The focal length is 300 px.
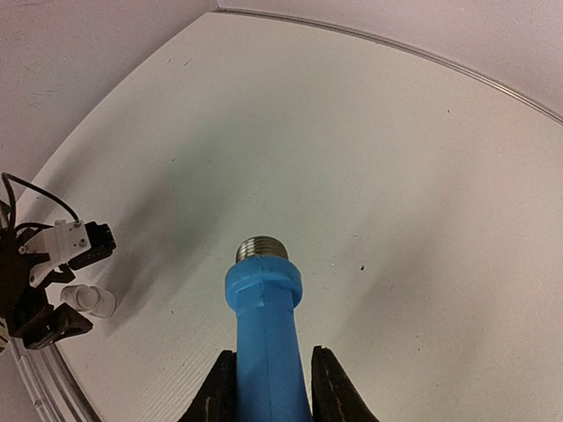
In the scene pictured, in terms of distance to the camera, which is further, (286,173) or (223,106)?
(223,106)

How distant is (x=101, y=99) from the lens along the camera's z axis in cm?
59.7

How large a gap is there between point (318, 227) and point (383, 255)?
7.5cm

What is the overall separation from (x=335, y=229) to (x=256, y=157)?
0.144 meters

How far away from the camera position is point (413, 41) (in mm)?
443

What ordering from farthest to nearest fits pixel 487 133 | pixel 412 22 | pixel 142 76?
pixel 142 76
pixel 412 22
pixel 487 133

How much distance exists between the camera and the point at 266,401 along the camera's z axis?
0.212 feet

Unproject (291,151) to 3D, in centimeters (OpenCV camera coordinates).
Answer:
(2.1, -7.6, 38.1)

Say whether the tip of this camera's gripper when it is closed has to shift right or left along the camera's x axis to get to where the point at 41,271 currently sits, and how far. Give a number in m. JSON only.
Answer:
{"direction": "left", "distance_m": 0.215}

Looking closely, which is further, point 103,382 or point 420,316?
point 103,382

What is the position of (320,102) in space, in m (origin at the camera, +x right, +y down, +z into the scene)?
(0.065, -0.155, 0.410)

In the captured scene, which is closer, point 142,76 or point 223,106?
point 223,106

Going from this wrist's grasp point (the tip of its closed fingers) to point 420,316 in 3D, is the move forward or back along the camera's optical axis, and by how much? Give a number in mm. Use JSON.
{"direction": "forward", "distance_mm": 164}

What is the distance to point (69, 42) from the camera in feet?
1.535

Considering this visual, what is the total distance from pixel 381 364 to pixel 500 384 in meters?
0.129

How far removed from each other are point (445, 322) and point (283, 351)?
24.7 centimetres

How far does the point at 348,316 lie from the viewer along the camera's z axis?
0.276m

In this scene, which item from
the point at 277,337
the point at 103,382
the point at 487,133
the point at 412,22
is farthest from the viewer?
the point at 412,22

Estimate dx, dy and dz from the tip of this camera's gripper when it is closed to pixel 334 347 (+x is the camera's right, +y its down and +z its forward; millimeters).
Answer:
(54, 79, 172)

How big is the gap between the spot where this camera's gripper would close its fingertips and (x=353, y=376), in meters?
0.199

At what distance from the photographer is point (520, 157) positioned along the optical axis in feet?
0.980

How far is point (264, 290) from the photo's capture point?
0.294ft

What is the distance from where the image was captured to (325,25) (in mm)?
524

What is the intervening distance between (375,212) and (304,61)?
0.979 feet

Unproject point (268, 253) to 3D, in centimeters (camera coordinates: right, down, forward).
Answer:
(-0.2, 1.4, 10.0)

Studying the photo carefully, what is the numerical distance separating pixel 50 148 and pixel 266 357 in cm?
72.7

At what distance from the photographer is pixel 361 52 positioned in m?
0.448
